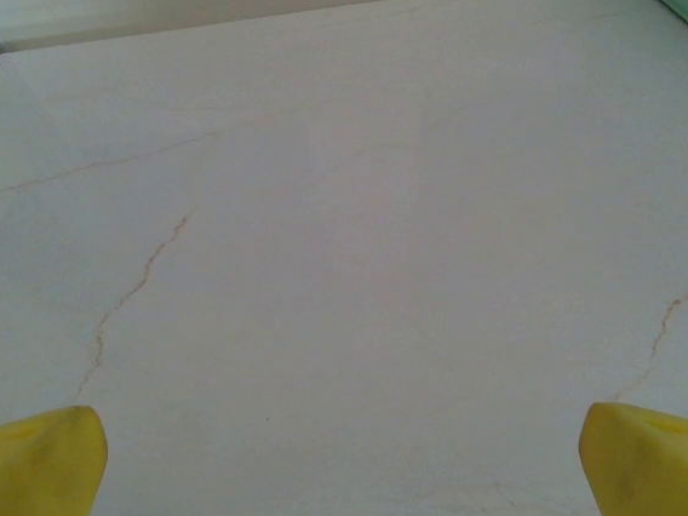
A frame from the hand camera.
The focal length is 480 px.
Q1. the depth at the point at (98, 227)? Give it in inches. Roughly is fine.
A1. Around 9 inches

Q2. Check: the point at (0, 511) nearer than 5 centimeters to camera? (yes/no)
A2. No

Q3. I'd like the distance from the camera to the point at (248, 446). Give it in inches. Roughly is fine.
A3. Around 6 inches

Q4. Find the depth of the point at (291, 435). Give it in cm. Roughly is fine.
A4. Around 16 centimeters

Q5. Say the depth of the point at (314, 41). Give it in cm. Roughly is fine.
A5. Around 34 centimeters

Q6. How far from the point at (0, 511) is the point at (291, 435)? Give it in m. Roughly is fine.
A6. Around 0.10 meters

